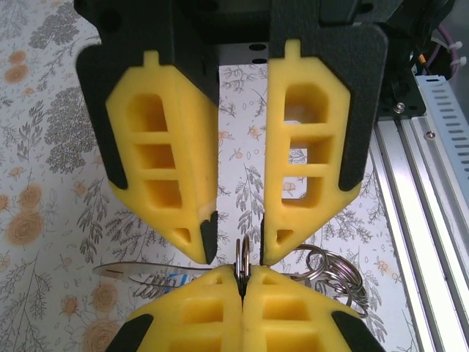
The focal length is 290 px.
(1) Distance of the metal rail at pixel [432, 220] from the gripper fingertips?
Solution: 309 mm
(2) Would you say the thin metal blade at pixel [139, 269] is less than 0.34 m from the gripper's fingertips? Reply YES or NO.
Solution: YES
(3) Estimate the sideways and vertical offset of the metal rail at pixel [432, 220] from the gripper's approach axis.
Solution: 215 mm right and 109 mm down
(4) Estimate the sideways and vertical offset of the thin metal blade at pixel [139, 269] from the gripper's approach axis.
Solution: 111 mm left and 159 mm down
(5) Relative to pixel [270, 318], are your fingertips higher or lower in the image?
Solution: higher
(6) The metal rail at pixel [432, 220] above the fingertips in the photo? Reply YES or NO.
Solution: YES
